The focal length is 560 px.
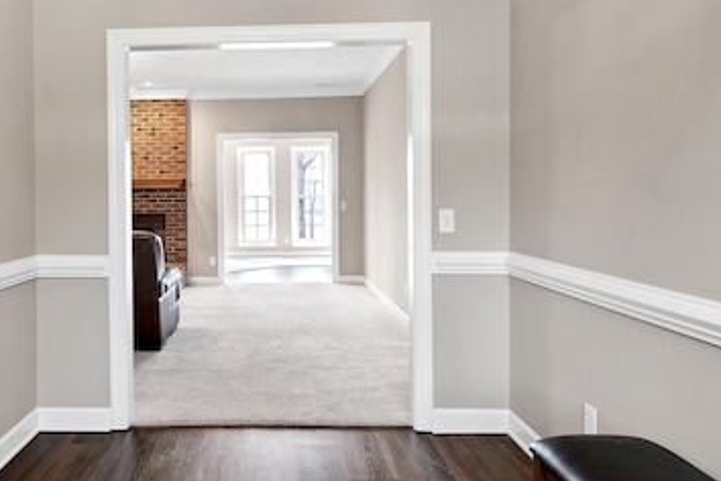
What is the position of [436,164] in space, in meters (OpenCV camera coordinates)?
(0.37, -0.41, 3.04)

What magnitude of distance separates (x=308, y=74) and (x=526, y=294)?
4.66 meters

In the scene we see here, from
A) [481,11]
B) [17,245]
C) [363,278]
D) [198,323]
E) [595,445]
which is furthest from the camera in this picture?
[363,278]

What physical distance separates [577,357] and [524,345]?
48 centimetres

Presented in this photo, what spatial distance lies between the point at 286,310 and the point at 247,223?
4571 millimetres

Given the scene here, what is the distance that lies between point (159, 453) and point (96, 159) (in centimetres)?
152

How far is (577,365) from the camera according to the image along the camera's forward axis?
2542mm

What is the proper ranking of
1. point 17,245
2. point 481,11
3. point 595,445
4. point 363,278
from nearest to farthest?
point 595,445 → point 17,245 → point 481,11 → point 363,278

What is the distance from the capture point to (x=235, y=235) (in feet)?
33.8

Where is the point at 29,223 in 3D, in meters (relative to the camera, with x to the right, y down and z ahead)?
(-1.73, -0.09, 2.64)

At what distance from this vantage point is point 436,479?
2.63 m

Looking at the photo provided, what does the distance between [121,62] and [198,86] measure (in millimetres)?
4648

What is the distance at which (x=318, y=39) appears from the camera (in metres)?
2.88

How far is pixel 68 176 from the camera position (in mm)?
2730

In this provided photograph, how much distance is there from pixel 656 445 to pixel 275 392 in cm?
217

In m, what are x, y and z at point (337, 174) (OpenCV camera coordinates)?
(-0.39, -0.98, 8.16)

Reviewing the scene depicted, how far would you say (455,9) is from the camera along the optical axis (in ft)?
9.75

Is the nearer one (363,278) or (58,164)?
(58,164)

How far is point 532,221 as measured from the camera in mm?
2859

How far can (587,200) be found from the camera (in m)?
2.39

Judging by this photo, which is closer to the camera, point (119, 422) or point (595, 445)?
point (595, 445)

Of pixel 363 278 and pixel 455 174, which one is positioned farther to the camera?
pixel 363 278

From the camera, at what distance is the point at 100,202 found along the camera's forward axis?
2.76 m
